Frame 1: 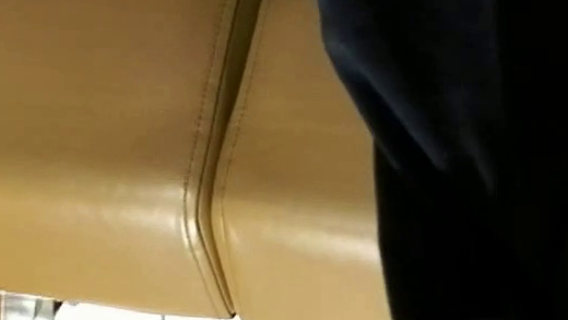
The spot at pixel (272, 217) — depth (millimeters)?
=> 477 mm
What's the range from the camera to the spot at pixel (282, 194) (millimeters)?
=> 474 mm
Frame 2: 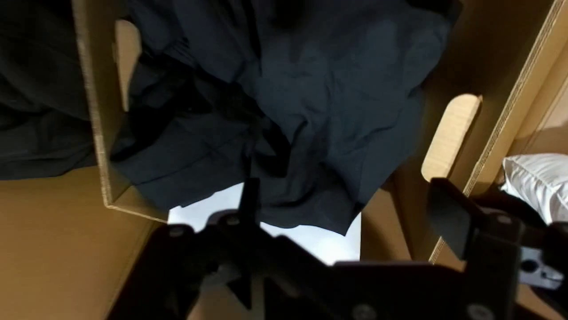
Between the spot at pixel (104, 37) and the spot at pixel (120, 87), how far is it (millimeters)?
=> 68 mm
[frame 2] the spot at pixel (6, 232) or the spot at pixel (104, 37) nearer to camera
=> the spot at pixel (104, 37)
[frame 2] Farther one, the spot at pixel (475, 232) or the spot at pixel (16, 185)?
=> the spot at pixel (16, 185)
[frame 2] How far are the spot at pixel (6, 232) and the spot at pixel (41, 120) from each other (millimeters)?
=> 143 mm
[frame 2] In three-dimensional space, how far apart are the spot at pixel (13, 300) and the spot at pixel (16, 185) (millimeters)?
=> 164 mm
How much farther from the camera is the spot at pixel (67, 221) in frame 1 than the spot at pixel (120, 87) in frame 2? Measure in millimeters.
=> 144 mm
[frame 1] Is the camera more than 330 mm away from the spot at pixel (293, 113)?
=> yep
